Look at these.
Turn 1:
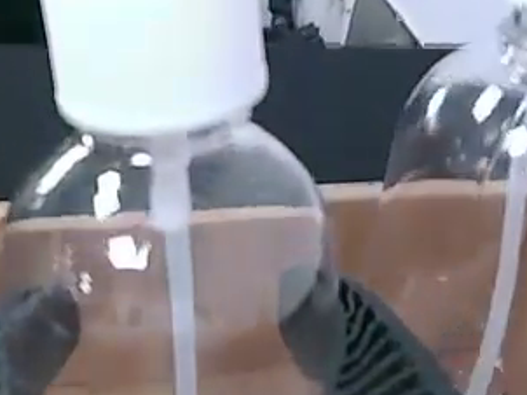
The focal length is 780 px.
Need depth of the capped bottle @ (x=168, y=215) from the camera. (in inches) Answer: 3.7 inches
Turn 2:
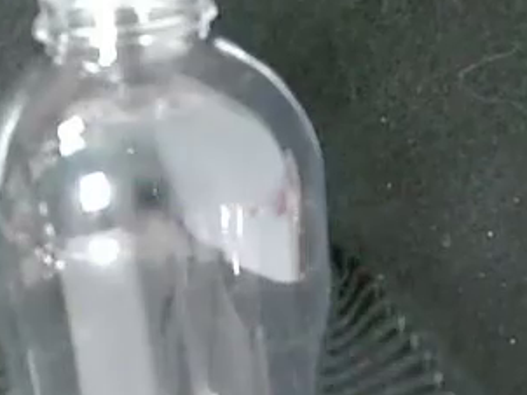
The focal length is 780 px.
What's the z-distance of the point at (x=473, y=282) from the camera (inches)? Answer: 5.4 inches
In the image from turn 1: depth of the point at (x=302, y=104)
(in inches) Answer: 10.8 inches
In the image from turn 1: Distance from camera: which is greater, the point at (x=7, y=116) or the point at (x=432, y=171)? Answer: the point at (x=7, y=116)
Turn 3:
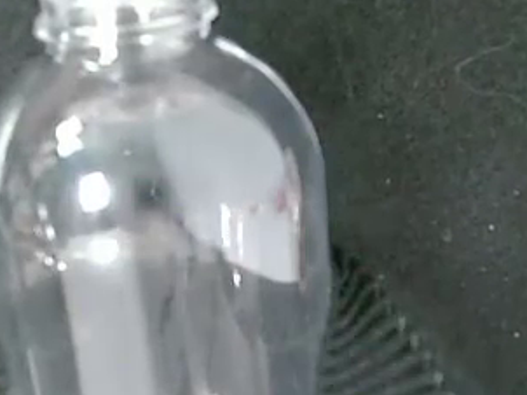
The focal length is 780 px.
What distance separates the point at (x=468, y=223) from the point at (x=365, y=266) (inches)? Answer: 0.8 inches
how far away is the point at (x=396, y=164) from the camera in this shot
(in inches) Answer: 5.1 inches
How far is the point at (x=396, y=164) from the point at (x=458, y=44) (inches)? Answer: 0.8 inches
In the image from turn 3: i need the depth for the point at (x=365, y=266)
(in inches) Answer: 5.1 inches
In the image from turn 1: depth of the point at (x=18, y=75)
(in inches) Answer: 10.7 inches
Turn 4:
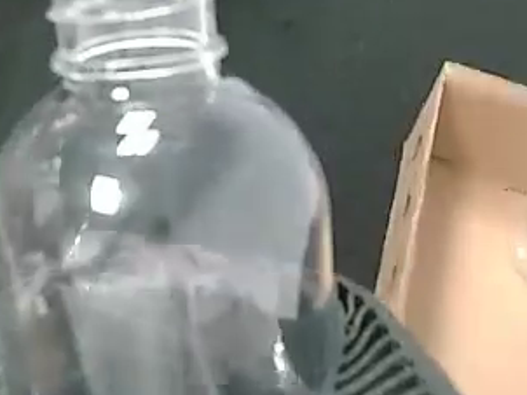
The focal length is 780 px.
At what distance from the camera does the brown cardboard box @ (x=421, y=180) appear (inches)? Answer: 11.6 inches
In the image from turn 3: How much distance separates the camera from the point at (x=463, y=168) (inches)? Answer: 5.2 inches
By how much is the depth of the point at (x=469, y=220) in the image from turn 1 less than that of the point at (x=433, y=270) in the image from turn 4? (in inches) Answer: 8.1 inches
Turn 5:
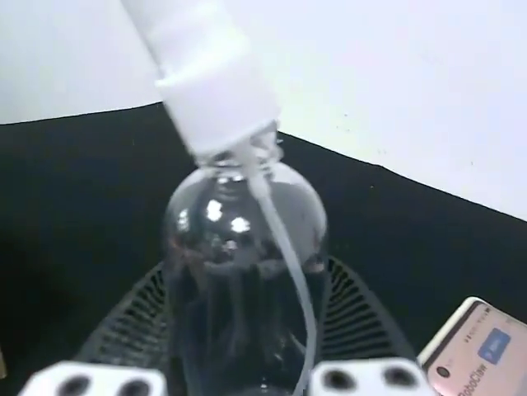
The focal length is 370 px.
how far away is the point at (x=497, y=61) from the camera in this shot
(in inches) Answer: 12.3 inches
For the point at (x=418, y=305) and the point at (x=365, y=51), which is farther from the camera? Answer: the point at (x=365, y=51)
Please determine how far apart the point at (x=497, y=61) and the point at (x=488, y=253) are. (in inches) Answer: 6.6 inches
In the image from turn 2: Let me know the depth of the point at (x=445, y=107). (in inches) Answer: 5.1 inches
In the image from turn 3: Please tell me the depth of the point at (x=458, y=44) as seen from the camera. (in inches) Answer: 5.0 inches
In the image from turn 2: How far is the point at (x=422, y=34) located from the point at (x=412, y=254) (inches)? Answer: 1.4 inches
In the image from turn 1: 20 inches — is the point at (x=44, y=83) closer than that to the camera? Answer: yes
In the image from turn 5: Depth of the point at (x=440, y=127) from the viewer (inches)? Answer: 13.9 inches
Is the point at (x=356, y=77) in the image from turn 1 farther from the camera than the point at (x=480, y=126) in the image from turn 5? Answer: no
